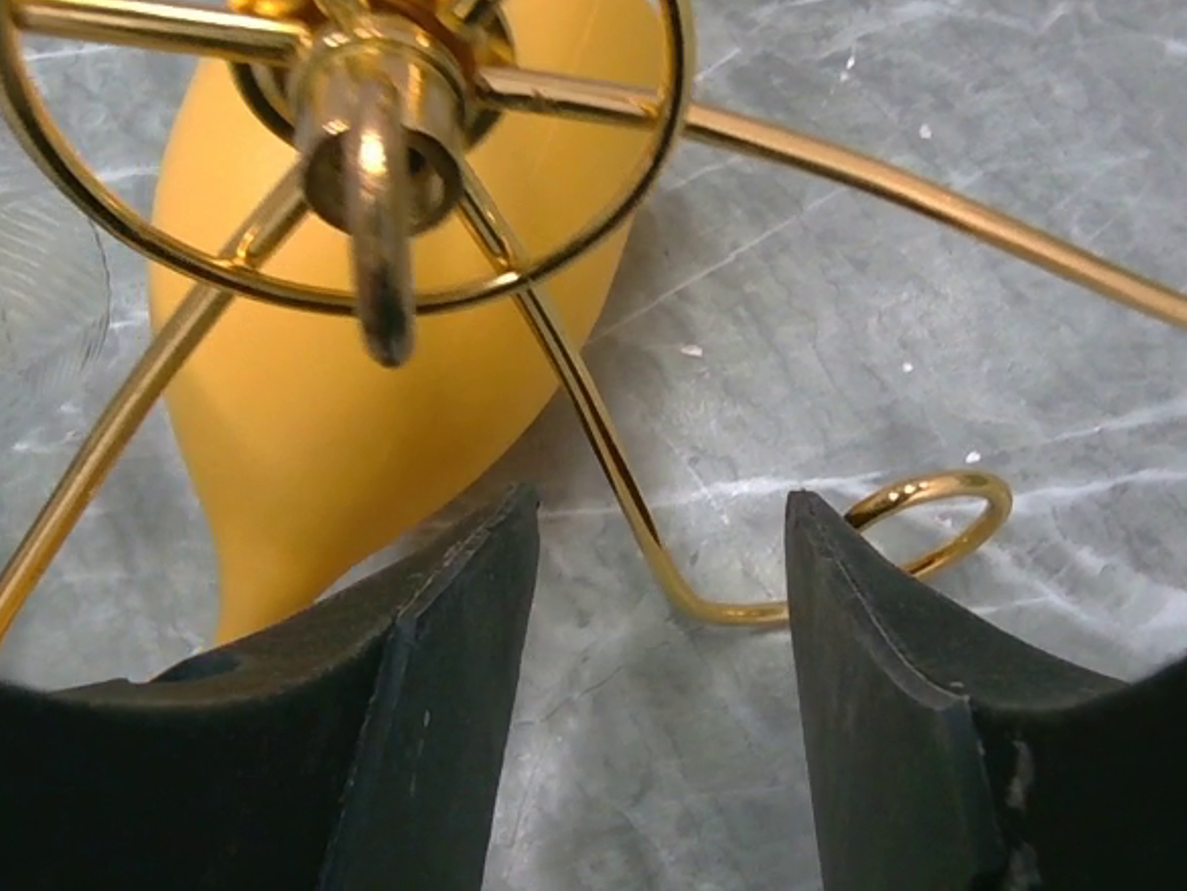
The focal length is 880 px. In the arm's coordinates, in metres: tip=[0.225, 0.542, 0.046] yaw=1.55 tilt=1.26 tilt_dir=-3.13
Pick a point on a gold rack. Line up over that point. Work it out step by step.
Gold rack: at (331, 53)
Going straight down, the gripper lands at: (657, 510)
Error right in the image ≈ -0.011 m
Error up in the image ≈ 0.013 m
Image right, in the arm's axes = (cos(yaw), sin(yaw)) = (cos(1.55), sin(1.55)) = (0.021, 1.000)
Image up, in the arm's axes = (-sin(yaw), cos(yaw)) = (-1.000, 0.021)
Move = error right * image right + error up * image up = -0.011 * (0.021, 1.000) + 0.013 * (-1.000, 0.021) = (-0.013, -0.011) m
New position = tip + move = (0.225, 0.542) + (-0.013, -0.011) = (0.212, 0.531) m
Distance to move = sqrt((-0.013)^2 + (-0.011)^2) = 0.017 m
Lined up before moving (within 0.02 m)? 0.017 < 0.02, so yes
